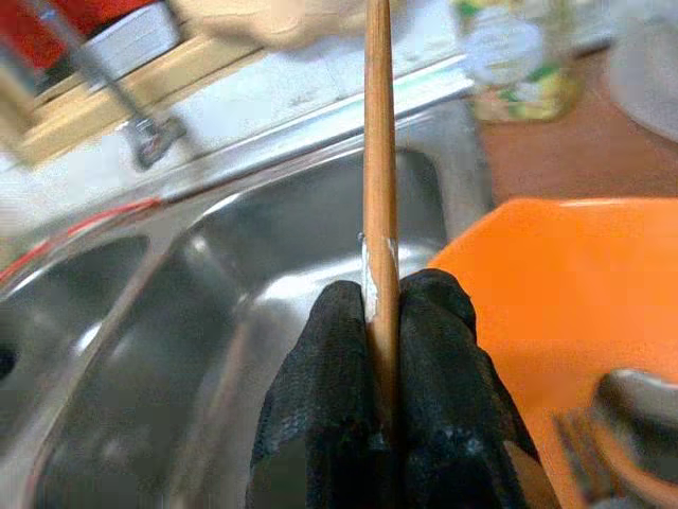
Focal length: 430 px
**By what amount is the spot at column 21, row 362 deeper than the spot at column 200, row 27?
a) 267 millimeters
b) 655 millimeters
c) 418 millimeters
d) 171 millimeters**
d) 171 millimeters

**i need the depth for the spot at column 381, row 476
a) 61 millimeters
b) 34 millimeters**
a) 61 millimeters

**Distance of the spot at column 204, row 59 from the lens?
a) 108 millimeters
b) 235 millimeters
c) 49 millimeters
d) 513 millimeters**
d) 513 millimeters

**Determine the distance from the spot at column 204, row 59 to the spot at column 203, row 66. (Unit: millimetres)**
8 millimeters

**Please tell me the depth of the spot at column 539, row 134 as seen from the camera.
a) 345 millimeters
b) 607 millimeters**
a) 345 millimeters

